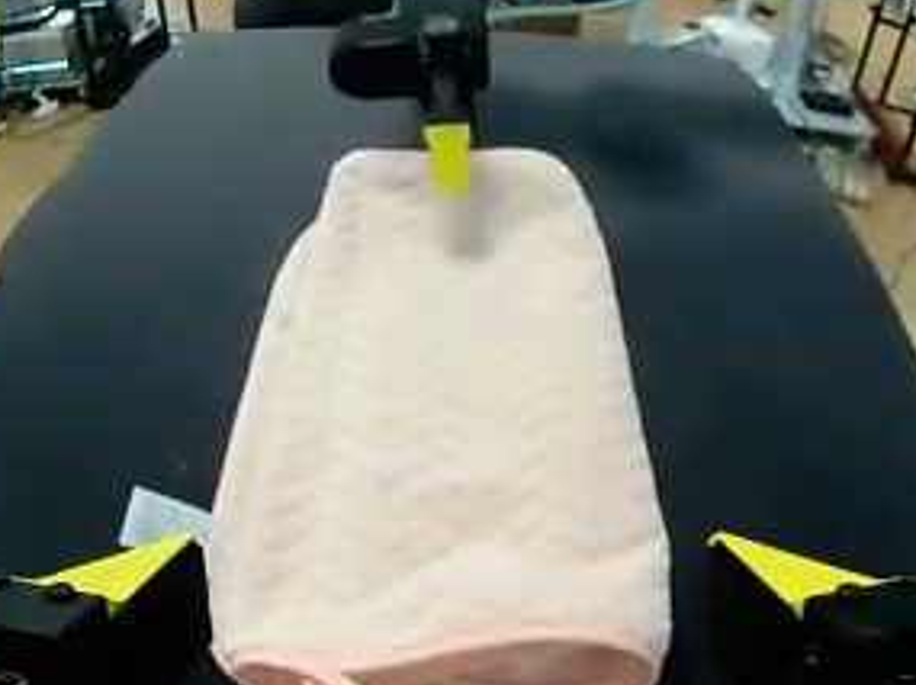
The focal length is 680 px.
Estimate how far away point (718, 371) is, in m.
0.37
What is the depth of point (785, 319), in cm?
40.7
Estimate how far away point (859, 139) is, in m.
1.87
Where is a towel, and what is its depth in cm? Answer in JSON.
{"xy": [438, 429], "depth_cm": 31.0}
